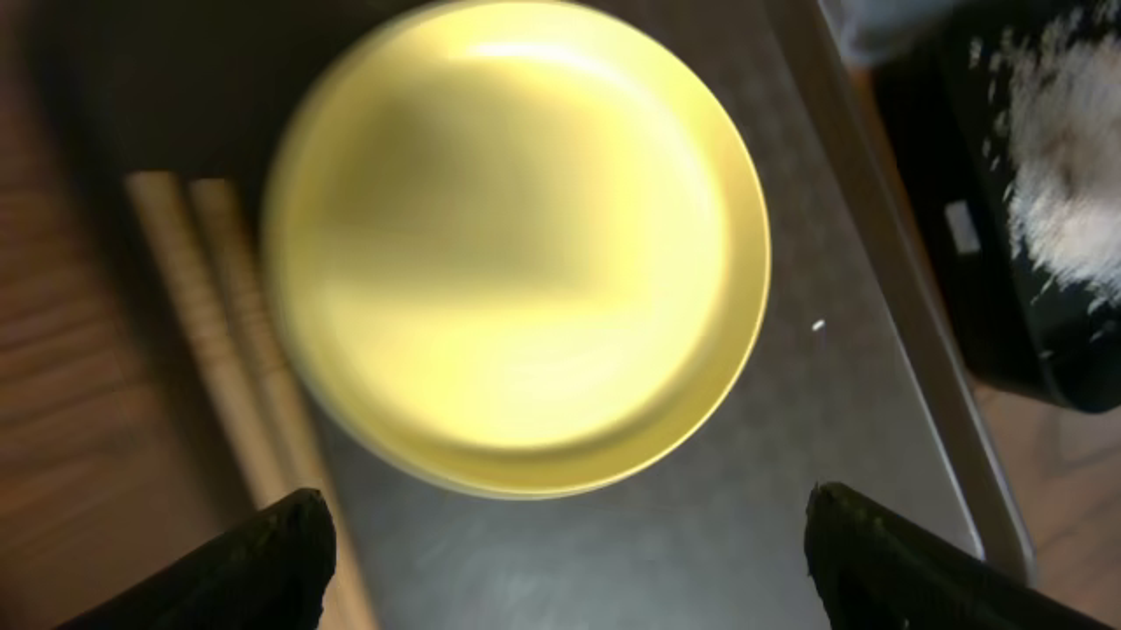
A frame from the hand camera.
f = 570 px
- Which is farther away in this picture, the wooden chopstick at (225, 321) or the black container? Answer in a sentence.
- I'd go with the black container.
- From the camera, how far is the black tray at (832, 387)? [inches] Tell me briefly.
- Roughly 10.1 inches.
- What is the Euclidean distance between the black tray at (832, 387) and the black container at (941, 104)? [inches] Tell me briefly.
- Around 5.1 inches, point to point.
